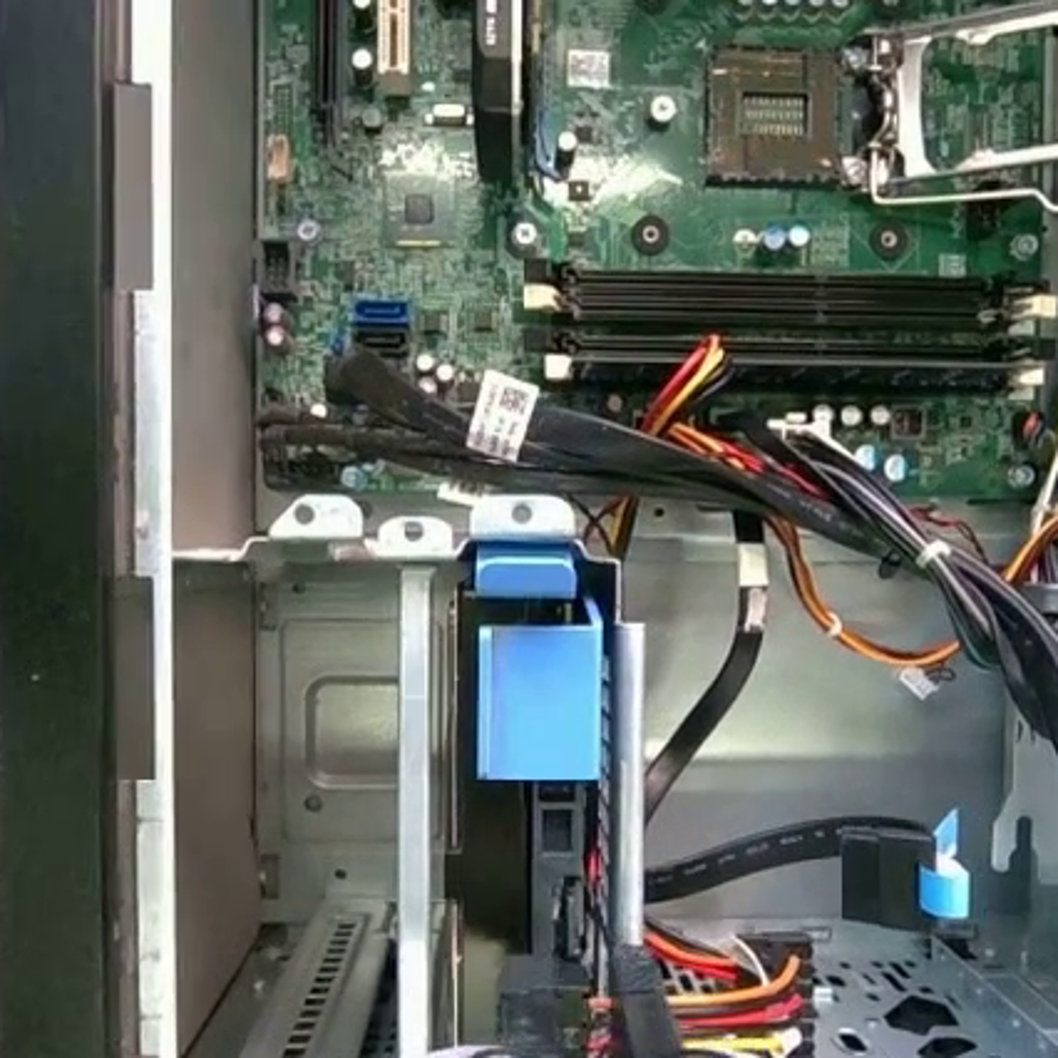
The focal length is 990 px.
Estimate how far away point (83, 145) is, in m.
0.145
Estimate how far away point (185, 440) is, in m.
0.238
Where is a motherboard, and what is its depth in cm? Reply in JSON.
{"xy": [550, 185], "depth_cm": 30.2}
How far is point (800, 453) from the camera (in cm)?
25.6
